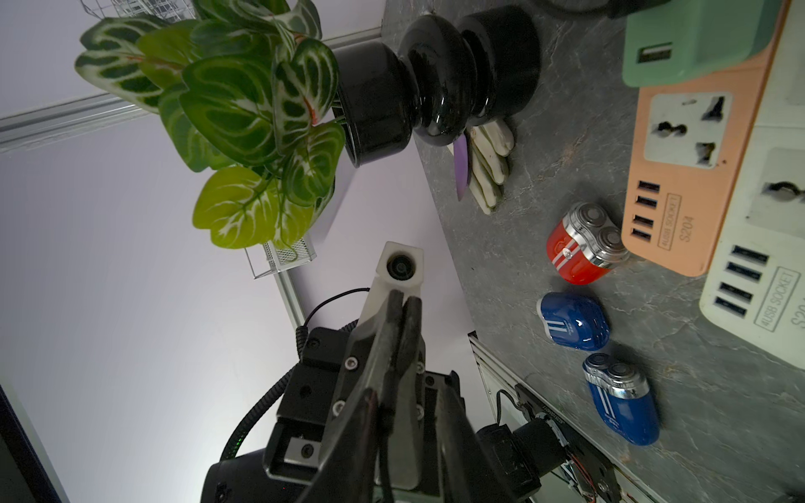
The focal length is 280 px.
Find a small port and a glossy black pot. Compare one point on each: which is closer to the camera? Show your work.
Small port: pixel (722, 302), depth ~ 15.7 cm
Glossy black pot: pixel (459, 76), depth ~ 23.2 cm
Compare the depths: 15.7 < 23.2
Closer: small port
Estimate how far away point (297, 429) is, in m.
0.146
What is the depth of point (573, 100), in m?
0.231
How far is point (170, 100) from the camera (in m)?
0.156
